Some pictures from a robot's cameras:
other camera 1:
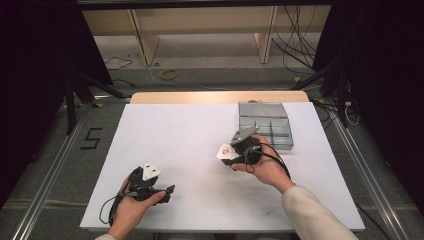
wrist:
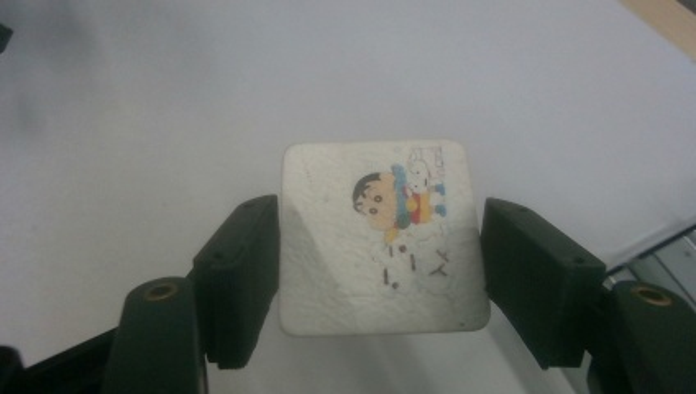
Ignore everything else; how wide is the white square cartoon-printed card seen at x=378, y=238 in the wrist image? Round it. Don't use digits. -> Five centimetres.
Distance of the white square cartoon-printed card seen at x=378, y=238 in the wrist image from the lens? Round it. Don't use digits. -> Nine centimetres.
